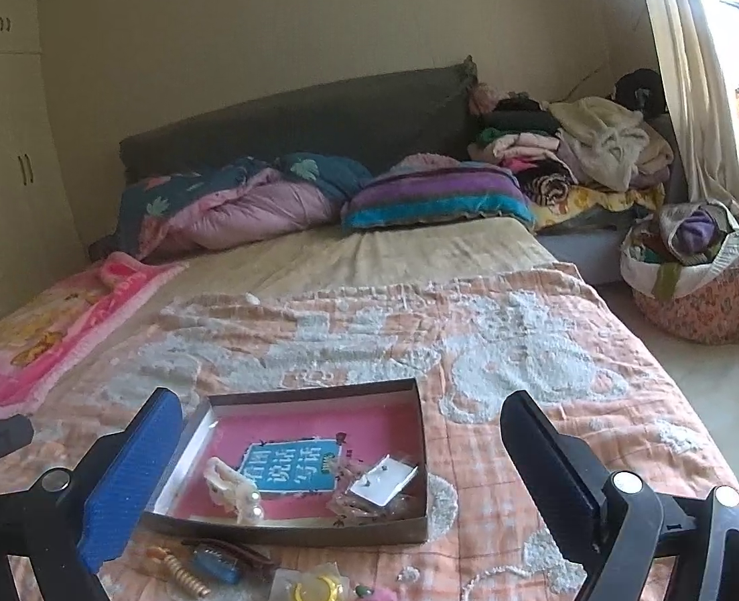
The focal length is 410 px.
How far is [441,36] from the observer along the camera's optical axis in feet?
6.401

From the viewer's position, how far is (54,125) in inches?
86.17

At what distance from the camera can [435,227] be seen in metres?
1.292

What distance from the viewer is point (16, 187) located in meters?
1.913

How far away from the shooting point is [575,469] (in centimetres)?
7.7

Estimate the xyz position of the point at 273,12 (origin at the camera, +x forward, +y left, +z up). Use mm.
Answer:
(1965, 545, 1711)

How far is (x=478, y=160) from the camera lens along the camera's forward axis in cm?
179.6

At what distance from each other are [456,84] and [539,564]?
2178 mm

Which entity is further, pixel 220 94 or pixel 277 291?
pixel 220 94

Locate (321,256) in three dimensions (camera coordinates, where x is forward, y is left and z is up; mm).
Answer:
(1207, 142, 130)

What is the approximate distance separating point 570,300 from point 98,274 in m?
1.554

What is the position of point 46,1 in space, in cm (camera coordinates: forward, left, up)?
(174.1, 243.1, 227.6)

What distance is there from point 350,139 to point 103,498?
2189 mm

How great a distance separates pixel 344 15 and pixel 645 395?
2384 mm

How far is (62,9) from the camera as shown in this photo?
1.798 m

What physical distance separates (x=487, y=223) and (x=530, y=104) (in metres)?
1.009

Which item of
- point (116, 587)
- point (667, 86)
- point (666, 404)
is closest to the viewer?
point (116, 587)

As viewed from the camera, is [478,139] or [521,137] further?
[478,139]

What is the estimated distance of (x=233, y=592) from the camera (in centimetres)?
30.3

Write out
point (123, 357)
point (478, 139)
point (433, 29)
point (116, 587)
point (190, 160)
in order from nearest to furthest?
point (116, 587) < point (123, 357) < point (478, 139) < point (433, 29) < point (190, 160)

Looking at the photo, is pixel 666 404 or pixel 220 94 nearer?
pixel 666 404

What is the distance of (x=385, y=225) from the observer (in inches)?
52.54

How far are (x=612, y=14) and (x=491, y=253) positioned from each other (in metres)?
1.891
